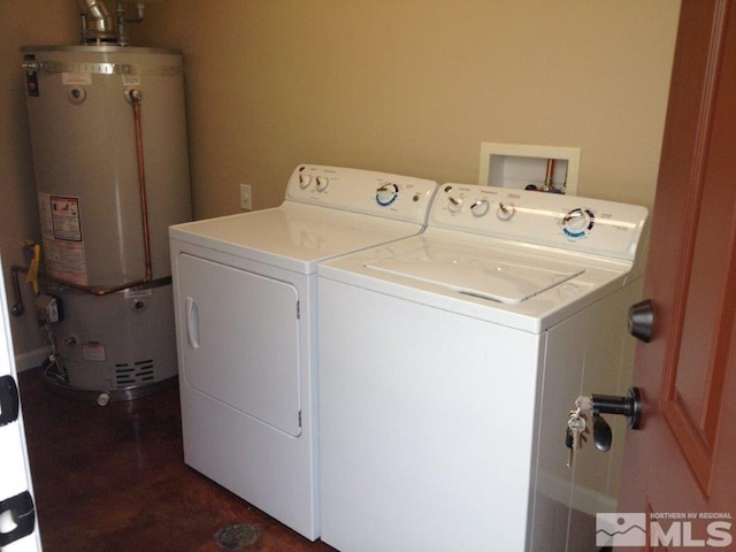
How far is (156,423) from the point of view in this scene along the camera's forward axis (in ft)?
9.10

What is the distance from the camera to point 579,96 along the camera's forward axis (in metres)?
1.96

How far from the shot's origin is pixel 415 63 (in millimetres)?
2289

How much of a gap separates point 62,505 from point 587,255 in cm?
188

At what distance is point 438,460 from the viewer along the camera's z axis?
1675 mm

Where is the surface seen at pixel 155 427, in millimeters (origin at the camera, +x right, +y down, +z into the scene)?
(-880, 627, 2744)

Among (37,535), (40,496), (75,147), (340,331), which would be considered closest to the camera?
(37,535)

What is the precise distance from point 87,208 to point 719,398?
2.58 meters

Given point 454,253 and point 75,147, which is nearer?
point 454,253

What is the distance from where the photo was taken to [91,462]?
2490mm

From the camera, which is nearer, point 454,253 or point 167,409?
point 454,253

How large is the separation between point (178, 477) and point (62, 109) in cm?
152

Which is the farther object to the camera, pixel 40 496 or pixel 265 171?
pixel 265 171

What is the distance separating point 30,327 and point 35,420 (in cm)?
59

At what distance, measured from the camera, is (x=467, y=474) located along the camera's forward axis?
5.33ft

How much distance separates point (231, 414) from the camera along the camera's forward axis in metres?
2.19

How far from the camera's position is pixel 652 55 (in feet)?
5.92

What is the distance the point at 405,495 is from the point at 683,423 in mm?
1066

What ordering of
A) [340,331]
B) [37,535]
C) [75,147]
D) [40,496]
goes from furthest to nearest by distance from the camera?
[75,147] → [40,496] → [340,331] → [37,535]

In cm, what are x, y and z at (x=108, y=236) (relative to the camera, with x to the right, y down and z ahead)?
(-109, -17, 279)

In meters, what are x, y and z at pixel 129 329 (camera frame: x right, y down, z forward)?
(-1.05, 0.24, 2.92)

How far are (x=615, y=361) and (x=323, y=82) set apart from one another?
151 cm

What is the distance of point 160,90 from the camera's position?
2.79 m
